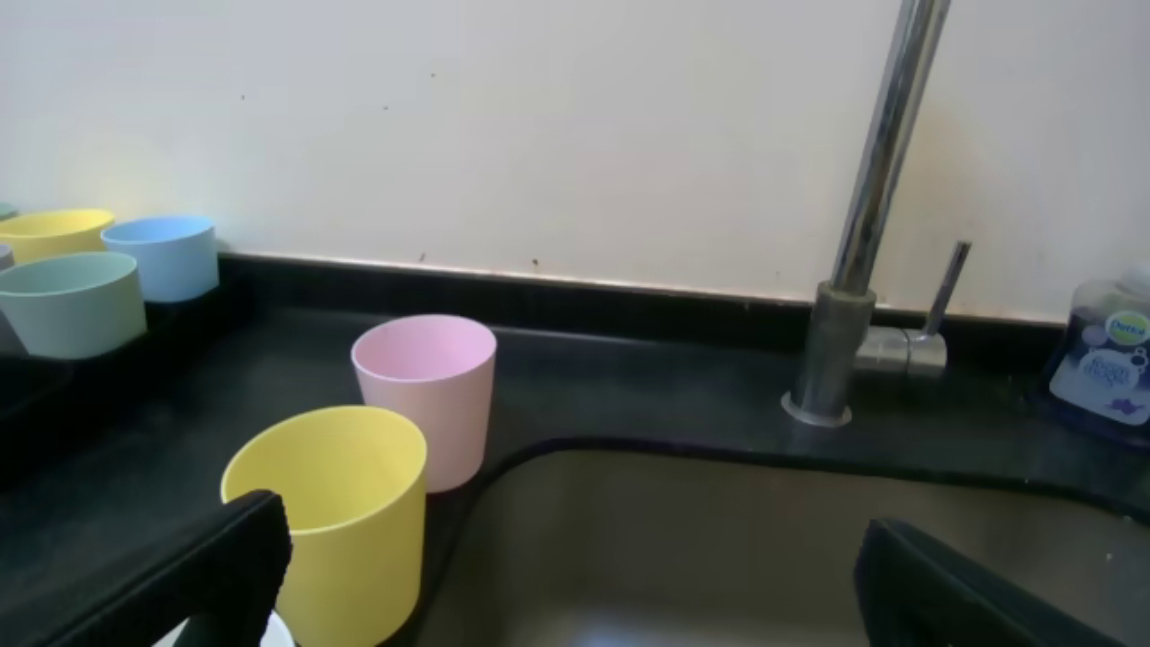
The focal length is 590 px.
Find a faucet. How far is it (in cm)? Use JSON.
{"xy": [870, 214], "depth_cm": 35.2}
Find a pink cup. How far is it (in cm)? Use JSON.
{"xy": [426, 396], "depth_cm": 29.0}
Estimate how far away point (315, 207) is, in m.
0.506
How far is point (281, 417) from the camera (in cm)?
38.4
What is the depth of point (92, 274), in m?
0.401
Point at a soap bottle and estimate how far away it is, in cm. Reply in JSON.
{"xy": [1098, 367], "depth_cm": 38.0}
